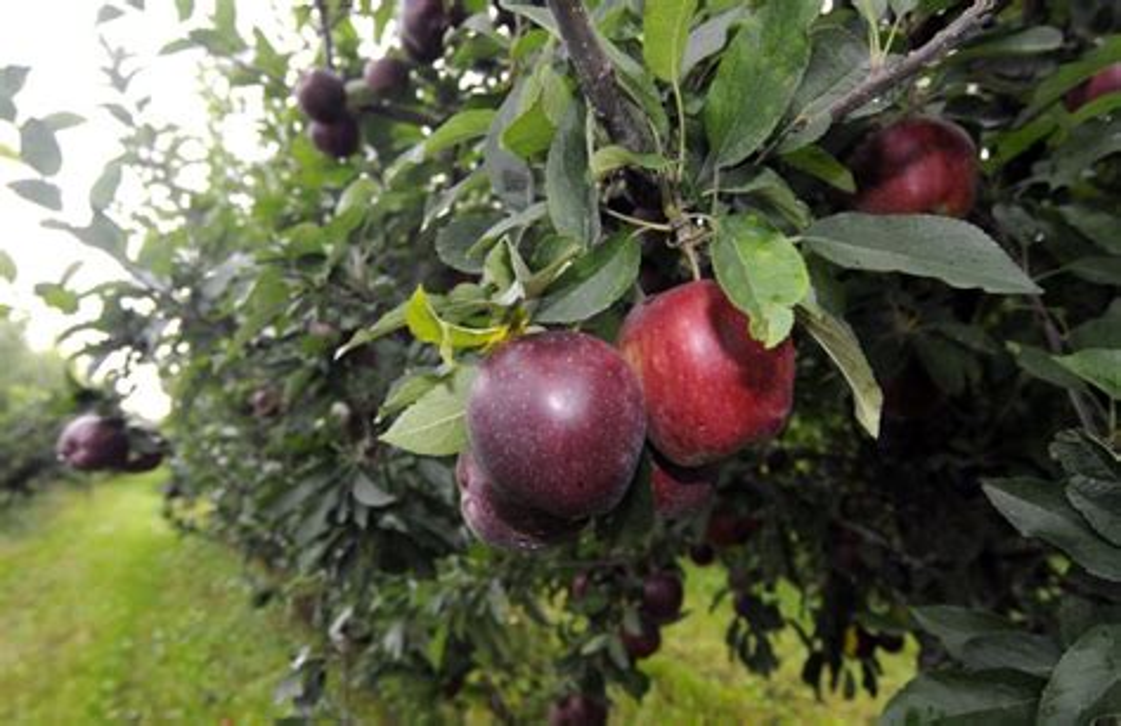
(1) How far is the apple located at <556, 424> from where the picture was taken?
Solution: 42.6 cm
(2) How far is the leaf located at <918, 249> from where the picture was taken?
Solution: 42.3 cm
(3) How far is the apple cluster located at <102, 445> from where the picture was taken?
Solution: 108.6 cm
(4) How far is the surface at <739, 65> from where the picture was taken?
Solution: 43.6 cm
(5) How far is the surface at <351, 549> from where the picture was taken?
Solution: 98.3 cm
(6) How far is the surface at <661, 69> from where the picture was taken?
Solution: 43.3 cm
